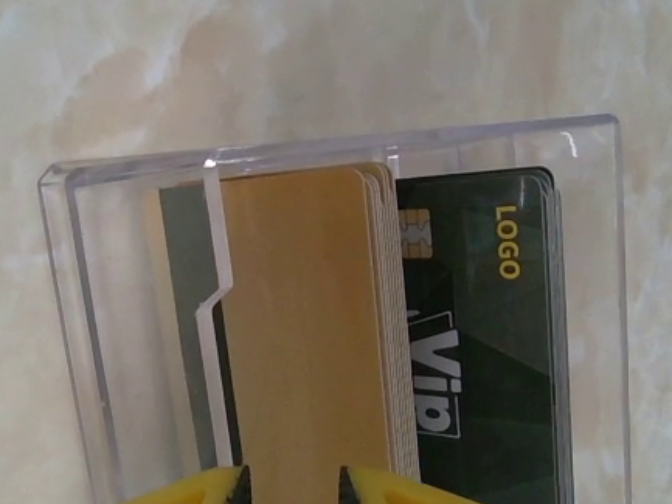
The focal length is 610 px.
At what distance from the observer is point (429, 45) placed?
19.8 centimetres

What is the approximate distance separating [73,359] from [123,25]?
0.251ft

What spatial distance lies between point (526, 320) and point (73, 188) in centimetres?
10.1

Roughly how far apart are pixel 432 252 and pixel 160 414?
76 mm

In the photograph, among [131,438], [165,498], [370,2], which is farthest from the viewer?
[370,2]

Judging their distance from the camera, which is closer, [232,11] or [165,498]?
[165,498]

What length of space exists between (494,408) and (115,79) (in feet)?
0.37

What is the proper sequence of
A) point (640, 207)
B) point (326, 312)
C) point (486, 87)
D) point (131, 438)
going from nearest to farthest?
point (326, 312) → point (131, 438) → point (486, 87) → point (640, 207)

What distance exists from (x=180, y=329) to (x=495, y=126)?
13.5cm

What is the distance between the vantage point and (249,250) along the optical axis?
0.12 meters

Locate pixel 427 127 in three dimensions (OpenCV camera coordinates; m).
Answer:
(0.029, -0.040, 0.199)

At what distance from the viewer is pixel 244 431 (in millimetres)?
130

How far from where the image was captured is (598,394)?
0.893ft

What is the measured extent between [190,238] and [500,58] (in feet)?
0.46

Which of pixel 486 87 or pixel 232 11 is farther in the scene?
pixel 486 87

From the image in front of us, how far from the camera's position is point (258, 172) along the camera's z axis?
0.12 meters

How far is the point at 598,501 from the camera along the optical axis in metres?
0.28

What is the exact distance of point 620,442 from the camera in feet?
0.94

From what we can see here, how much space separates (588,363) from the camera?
266mm

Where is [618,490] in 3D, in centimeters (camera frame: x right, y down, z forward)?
(13.0, 11.1, 28.7)

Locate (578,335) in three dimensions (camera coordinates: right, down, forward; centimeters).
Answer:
(10.0, 3.5, 25.9)

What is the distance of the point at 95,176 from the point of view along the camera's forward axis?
13.4 cm
